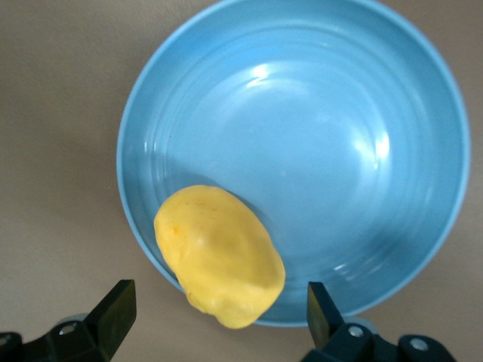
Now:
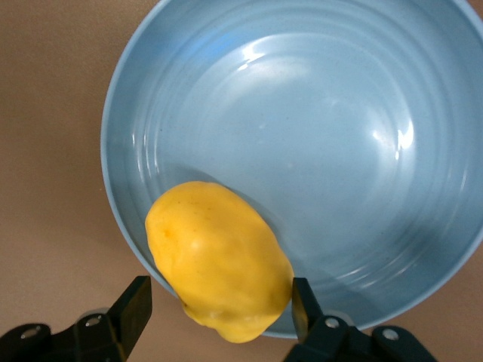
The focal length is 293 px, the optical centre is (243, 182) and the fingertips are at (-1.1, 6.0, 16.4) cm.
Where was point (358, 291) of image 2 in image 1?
[338, 285]
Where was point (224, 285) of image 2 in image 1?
[226, 276]
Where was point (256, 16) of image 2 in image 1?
[260, 43]
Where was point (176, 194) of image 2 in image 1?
[184, 196]
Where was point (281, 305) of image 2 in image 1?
[273, 296]
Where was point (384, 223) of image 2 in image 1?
[363, 227]
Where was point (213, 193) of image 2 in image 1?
[217, 196]
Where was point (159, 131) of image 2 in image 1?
[169, 138]
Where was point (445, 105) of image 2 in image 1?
[416, 129]
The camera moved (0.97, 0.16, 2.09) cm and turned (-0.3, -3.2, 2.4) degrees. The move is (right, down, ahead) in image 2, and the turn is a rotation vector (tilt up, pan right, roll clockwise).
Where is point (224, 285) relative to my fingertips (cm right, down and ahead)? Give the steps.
Same point in image 1: (226, 276)
Lens distortion: small
Corrected for the turn = (226, 276) rotated by (0.3, 3.2, -2.4) degrees = (246, 274)
Shift in x = 246 - 224 = 22 px
Pixels from centre = 246 - 243 = 3 px
Depth = (focal length * move right - pixels from centre * move ahead) / shift = (293 * 0.97 - 3 * 2.09) / 22 = (284.21 - 6.27) / 22 = 277.94 / 22 = 12.6 cm
Right of the camera = (x - centre x) * depth / focal length = (224 - 243) * 12.6 / 293 = -0.8 cm
Down from the camera = (y - centre y) * depth / focal length = (285 - 182) * 12.6 / 293 = 4.4 cm
Offset = (right, down, depth) - fingertips = (-0.8, 4.4, 12.6) - (-1.1, 6.0, 16.4) = (0.3, -1.6, -3.8) cm
Would closing now pinch that exact spot? no
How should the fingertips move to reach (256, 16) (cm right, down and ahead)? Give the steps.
Same point in image 1: (260, 43)
Lens distortion: small
Corrected for the turn = (260, 43) rotated by (0.3, 3.2, -2.4) degrees = (271, 40)
Shift in y = 40 - 16 = 24 px
Pixels from centre = 40 - 182 = -142 px
Depth = (focal length * move down - pixels from centre * move ahead) / shift = (293 * 0.16 - (-142) * 2.09) / 24 = (46.88 - (-296.78)) / 24 = 343.66 / 24 = 14.3 cm
Right of the camera = (x - centre x) * depth / focal length = (256 - 243) * 14.3 / 293 = 0.6 cm
Down from the camera = (y - centre y) * depth / focal length = (16 - 182) * 14.3 / 293 = -8.1 cm
Offset = (right, down, depth) - fingertips = (0.6, -8.1, 14.3) - (-1.1, 6.0, 16.4) = (1.7, -14.1, -2.1) cm
Would closing now pinch that exact spot? no
